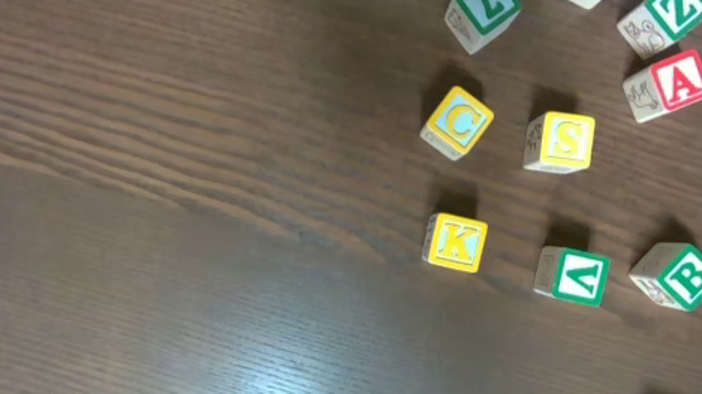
[request] If one sentence says the light-wood cube at column 677, row 277 is not left of centre and another says the light-wood cube at column 677, row 277 is not right of centre, which sentence is wrong, the first or the second?
[reply] the second
[request] If you tore the picture into two strips with a vertical tear separating the light-wood cube at column 677, row 277 from the yellowish cube at column 455, row 240, which strip would the light-wood cube at column 677, row 277 be on, the left or right strip?
[reply] right
